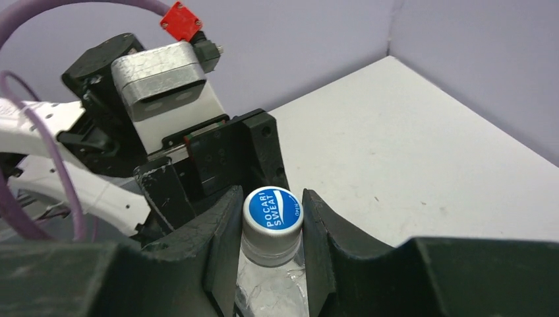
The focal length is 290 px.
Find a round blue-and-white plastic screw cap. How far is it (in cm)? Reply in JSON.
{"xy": [272, 207], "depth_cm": 13.2}
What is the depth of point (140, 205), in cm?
49.4
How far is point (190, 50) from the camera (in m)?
0.151
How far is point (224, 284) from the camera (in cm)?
9.2
